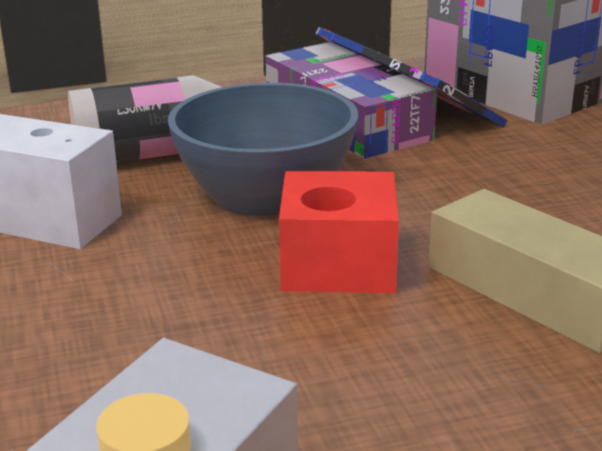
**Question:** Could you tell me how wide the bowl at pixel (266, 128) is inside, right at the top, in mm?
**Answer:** 111 millimeters

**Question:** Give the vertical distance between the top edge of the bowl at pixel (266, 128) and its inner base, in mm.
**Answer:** 52 millimeters

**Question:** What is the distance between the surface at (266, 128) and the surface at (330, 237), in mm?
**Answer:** 179 millimeters

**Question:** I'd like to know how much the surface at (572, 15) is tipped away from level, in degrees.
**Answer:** 90°

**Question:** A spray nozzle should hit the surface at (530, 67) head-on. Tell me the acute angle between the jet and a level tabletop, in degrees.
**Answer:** 0°

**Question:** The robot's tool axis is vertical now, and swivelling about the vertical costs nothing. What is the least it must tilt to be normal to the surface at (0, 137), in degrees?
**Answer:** 0°

